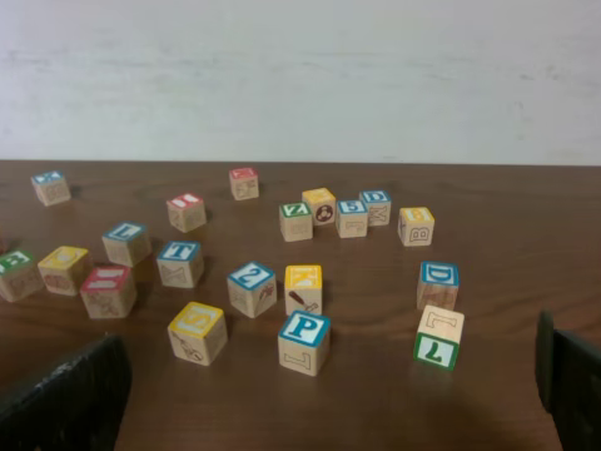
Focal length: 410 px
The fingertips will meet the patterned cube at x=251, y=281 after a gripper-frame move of 66 mm to the left, 111 mm down and 212 mm forward.
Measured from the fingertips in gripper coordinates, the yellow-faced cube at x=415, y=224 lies 88 mm to the right, 107 mm down and 316 mm forward.
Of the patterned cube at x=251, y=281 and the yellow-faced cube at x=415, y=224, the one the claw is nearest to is the patterned cube.
